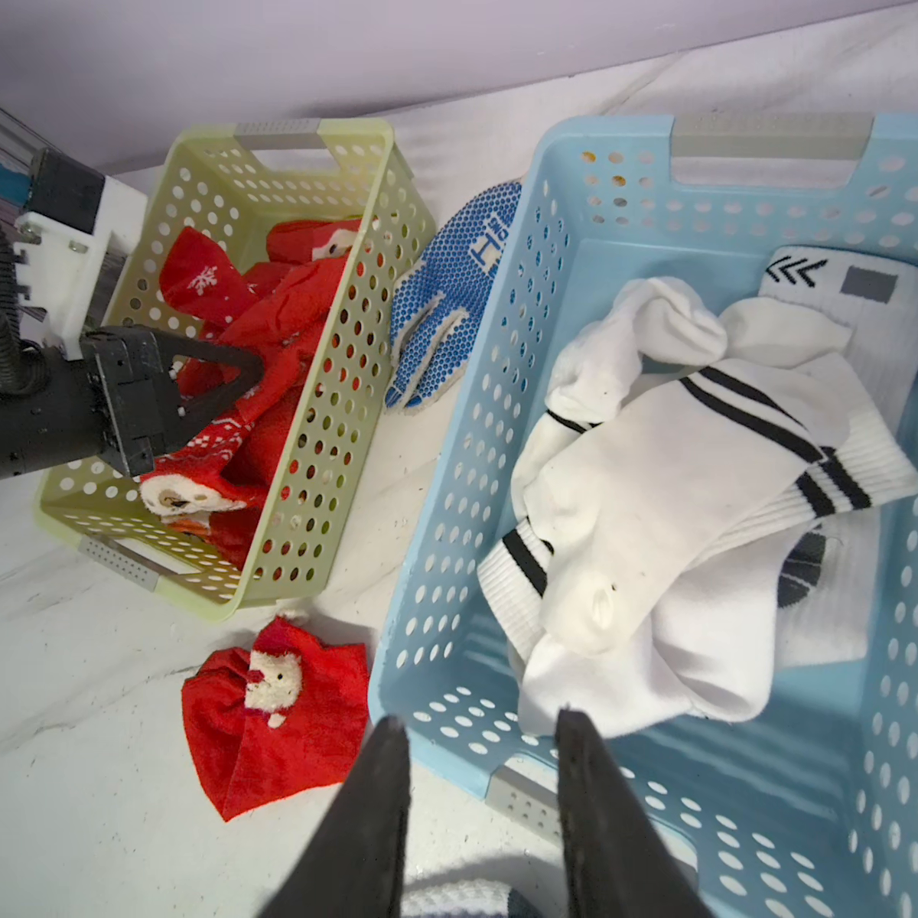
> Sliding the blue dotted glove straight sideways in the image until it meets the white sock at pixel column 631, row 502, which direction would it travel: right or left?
right
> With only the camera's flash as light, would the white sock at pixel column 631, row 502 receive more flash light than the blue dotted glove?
yes
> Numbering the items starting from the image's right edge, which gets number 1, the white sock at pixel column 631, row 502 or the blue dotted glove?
the white sock
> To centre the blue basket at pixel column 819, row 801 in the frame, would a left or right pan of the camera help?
right
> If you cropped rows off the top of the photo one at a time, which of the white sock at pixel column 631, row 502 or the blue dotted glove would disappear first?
the blue dotted glove
